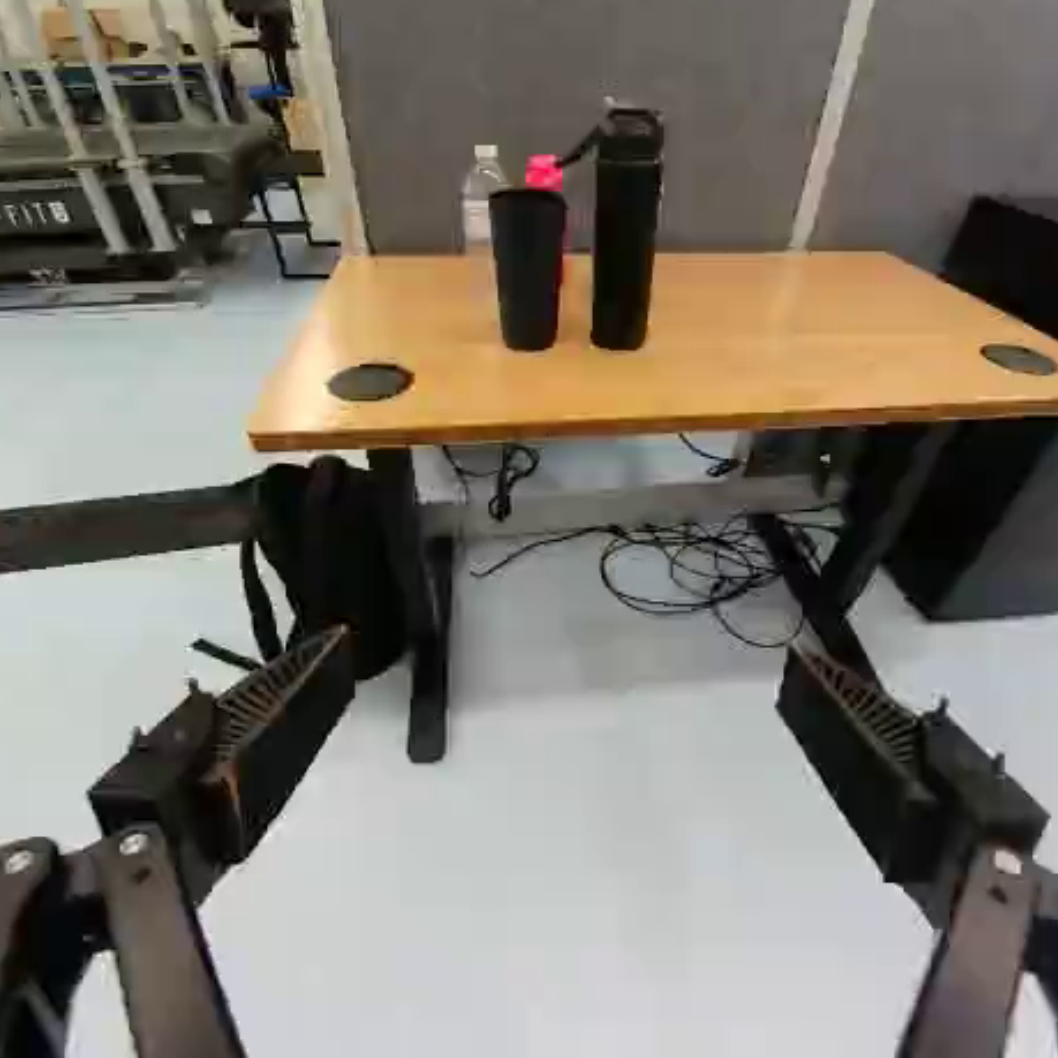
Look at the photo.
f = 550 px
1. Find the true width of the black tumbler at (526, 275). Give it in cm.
7.4 centimetres
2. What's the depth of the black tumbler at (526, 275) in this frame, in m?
0.631 metres
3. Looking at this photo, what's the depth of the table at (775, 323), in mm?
788 millimetres
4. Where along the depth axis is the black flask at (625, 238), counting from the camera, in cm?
61.5 centimetres
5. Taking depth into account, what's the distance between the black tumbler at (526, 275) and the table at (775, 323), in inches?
15.0 inches
